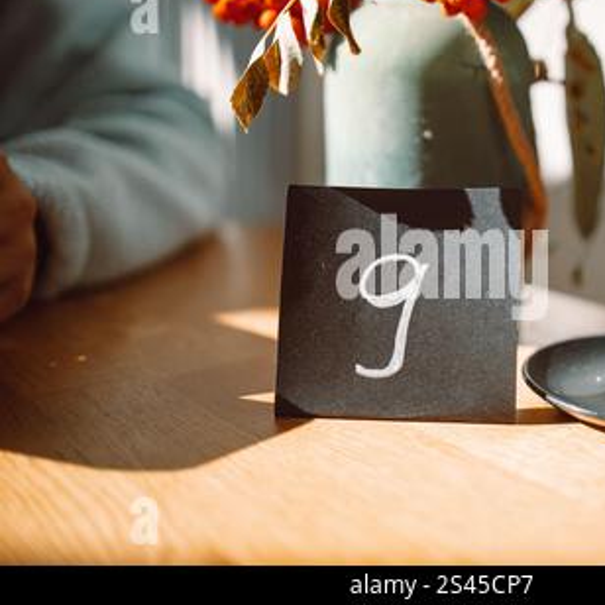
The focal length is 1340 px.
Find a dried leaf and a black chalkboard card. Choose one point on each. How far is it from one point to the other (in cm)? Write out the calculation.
Dried leaf: at (586, 126), depth ≈ 64.5 cm
Black chalkboard card: at (399, 303), depth ≈ 55.1 cm
Gap in the image plane ≈ 12.1 cm
Depth gap = 64.5 - 55.1 = 9.4 cm
Total distance = √(gap in the image plane² + depth gap²) = √(12.1² + 9.4²) = 15.3 cm
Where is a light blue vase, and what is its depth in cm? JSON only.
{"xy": [421, 101], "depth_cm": 61.3}
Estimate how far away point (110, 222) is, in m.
0.706
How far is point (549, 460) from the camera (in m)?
0.523
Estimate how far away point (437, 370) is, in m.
0.551
